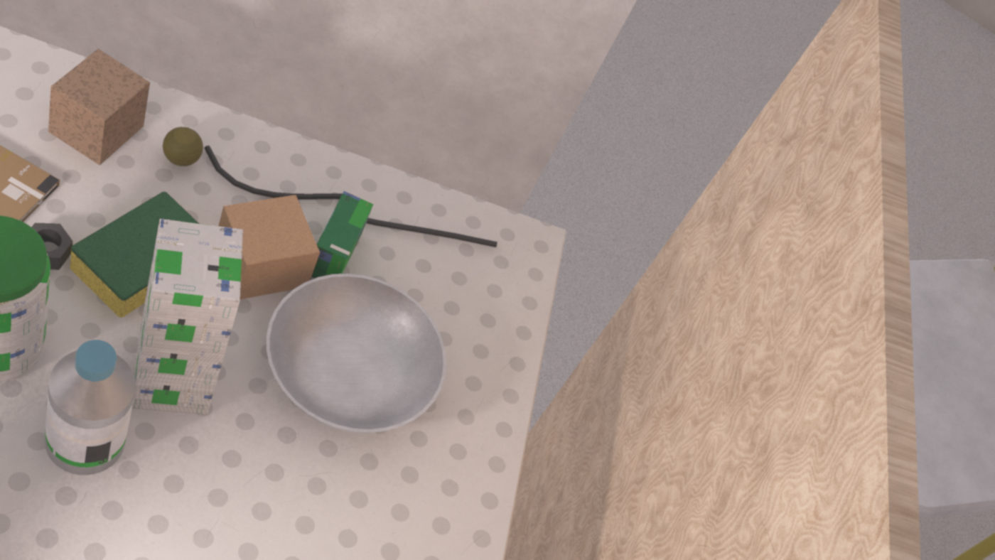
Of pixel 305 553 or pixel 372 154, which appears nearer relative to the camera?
pixel 305 553

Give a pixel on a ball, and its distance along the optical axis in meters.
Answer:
(183, 146), 1.244 meters

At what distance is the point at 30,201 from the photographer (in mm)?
1183

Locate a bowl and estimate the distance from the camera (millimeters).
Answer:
(356, 353), 1210 millimeters

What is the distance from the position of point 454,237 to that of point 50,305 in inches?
16.20

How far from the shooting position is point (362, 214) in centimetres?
124.6

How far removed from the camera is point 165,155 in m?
1.256

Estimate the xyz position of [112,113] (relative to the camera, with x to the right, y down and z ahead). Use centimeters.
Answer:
(-36.6, -15.9, 119.7)

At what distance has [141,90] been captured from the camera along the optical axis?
4.021 feet

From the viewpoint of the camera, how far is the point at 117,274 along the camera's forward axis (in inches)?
44.84

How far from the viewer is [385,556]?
1107mm

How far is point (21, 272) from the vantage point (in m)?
0.993

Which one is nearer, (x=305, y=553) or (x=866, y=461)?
(x=866, y=461)

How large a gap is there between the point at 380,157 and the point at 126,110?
24.26 inches

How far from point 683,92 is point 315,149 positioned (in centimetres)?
168.1

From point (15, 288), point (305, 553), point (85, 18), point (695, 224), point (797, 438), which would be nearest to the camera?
point (797, 438)

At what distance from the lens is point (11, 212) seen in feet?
3.839

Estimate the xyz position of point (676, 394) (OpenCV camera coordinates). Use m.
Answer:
(0.168, 0.108, 1.180)

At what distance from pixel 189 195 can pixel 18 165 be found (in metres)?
0.161
